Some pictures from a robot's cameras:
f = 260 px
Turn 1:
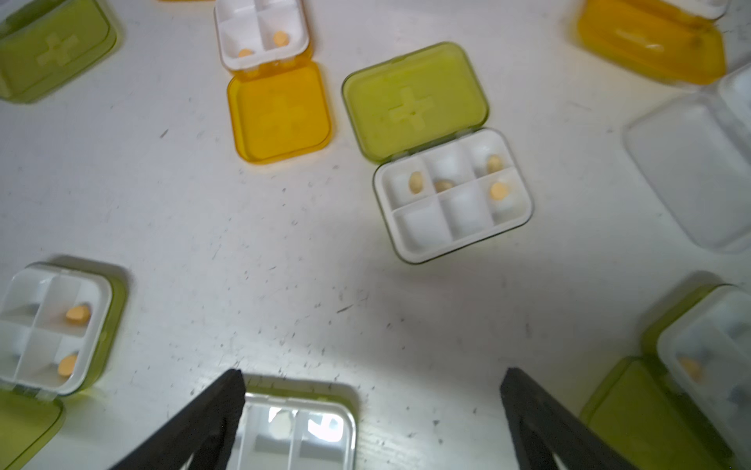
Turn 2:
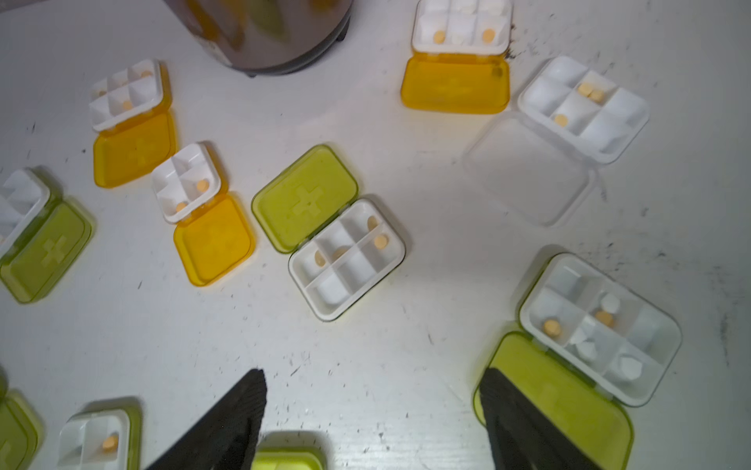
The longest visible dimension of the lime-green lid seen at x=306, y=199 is 10.1 centimetres.
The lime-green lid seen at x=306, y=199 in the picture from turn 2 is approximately 7.2 centimetres in width.
